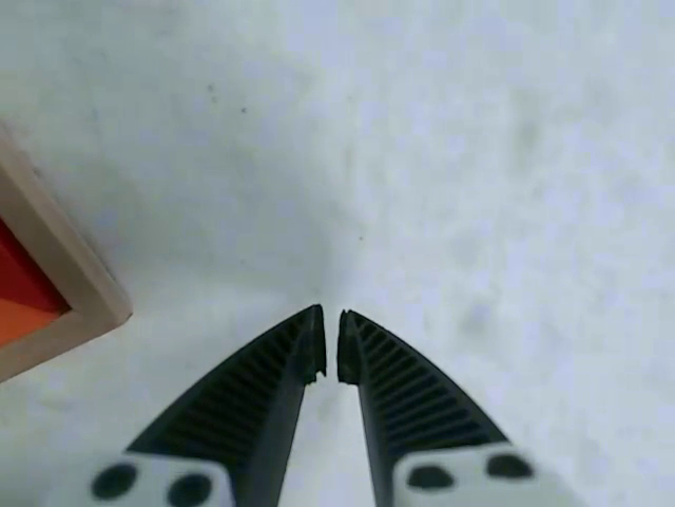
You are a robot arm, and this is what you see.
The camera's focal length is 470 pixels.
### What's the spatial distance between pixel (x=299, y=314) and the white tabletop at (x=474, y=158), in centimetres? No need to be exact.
about 6 centimetres

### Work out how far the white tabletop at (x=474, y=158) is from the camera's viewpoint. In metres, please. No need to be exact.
about 0.12 metres

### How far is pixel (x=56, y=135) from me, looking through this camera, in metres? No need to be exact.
about 0.12 metres

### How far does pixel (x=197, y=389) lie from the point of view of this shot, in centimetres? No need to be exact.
about 10 centimetres

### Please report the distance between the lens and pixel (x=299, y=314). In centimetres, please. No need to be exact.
about 12 centimetres

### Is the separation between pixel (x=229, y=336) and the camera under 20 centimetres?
yep

